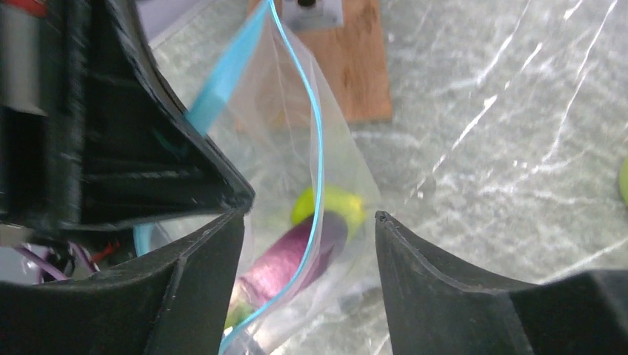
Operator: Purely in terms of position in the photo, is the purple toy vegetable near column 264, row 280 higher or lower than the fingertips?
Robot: Lower.
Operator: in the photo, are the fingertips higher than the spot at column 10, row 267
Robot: Yes.
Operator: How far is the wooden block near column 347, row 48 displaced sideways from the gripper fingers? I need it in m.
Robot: 0.046 metres right.
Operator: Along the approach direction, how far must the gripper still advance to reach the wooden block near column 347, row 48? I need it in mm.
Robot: About 378 millimetres.
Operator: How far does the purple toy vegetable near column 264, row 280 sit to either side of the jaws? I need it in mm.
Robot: 30 millimetres left.
